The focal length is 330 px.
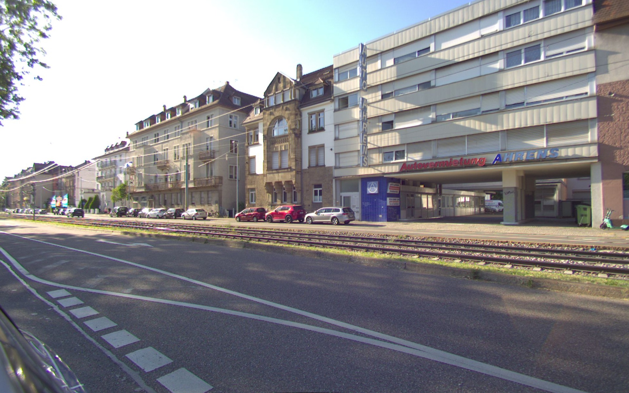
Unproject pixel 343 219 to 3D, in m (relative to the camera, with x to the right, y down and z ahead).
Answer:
(2.68, 1.91, 26.14)

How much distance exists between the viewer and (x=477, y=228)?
70.2ft

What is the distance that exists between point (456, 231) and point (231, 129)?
119 ft

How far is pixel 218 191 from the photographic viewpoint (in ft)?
150

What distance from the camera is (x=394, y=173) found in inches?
1089

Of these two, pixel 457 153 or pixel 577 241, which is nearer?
pixel 577 241

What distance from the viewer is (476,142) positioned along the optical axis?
78.6ft

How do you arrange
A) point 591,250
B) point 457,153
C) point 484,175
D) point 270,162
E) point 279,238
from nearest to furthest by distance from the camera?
point 591,250 < point 279,238 < point 457,153 < point 484,175 < point 270,162

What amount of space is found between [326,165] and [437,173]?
10810 mm

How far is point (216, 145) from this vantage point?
46.1 metres

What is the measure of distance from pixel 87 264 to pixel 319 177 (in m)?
26.7

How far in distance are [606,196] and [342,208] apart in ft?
54.2

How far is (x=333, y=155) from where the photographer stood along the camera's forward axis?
3249 cm

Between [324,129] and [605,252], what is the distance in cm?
2572

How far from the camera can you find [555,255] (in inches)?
376

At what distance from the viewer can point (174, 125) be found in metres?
54.3

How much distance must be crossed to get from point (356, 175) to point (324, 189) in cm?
396

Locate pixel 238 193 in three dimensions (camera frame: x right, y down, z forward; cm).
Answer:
(-1052, -23, 4807)

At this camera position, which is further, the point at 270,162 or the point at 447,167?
the point at 270,162

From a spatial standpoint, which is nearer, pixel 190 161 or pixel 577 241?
pixel 577 241

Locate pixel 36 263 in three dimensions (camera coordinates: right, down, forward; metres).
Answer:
(-6.90, 1.67, 8.25)

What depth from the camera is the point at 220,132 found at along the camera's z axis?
46130 mm

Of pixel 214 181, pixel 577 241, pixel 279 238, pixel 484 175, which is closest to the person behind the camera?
pixel 577 241
